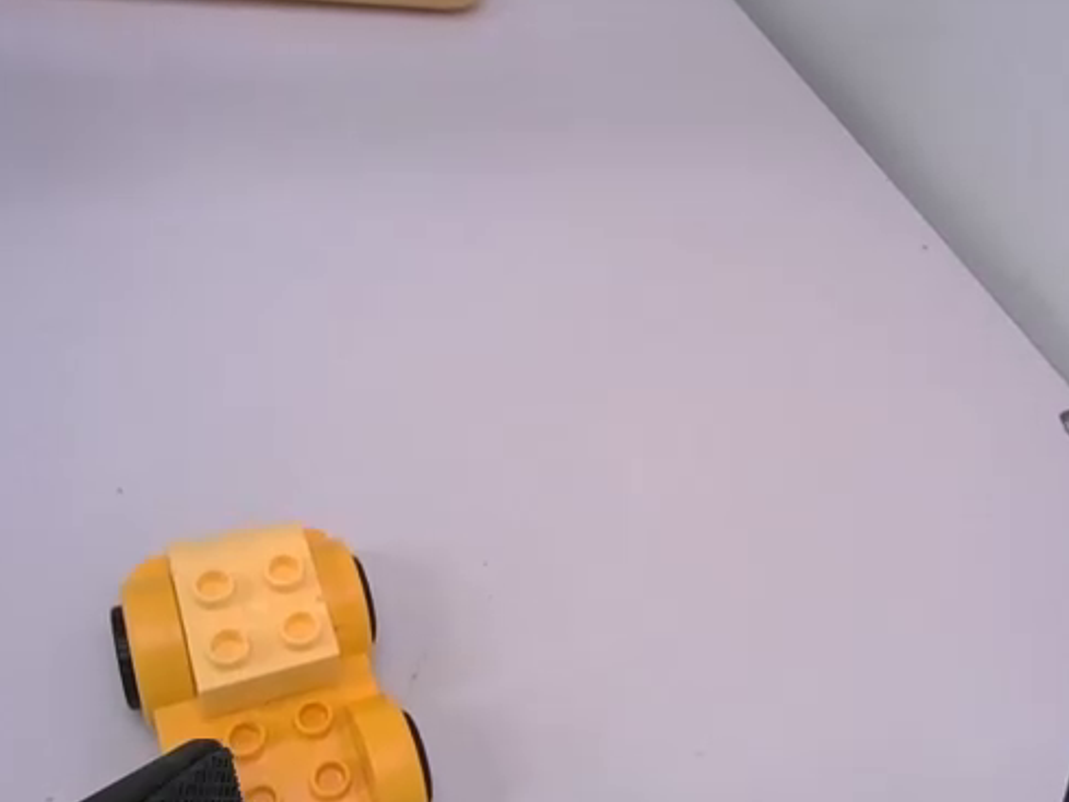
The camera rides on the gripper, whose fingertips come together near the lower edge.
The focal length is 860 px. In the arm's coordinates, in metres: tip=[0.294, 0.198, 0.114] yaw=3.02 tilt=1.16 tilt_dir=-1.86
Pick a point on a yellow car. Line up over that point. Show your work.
Yellow car: pixel (274, 720)
Going straight down, the gripper lands: below the image
Offset right in the image: about -0.051 m
Offset up in the image: about 0.051 m
Image right, in the arm's axes = (cos(yaw), sin(yaw)) = (cos(3.02), sin(3.02)) = (-0.993, 0.121)
Image up, in the arm's axes = (-sin(yaw), cos(yaw)) = (-0.121, -0.993)
Move = offset right * image right + offset up * image up = -0.051 * (-0.993, 0.121) + 0.051 * (-0.121, -0.993) = (0.044, -0.057) m
New position = tip + move = (0.294, 0.198) + (0.044, -0.057) = (0.338, 0.141) m
Length of the move = sqrt(0.044^2 + (-0.057)^2) = 0.072 m
Already lined up (within 0.02 m)? 0.072 >= 0.02, so no
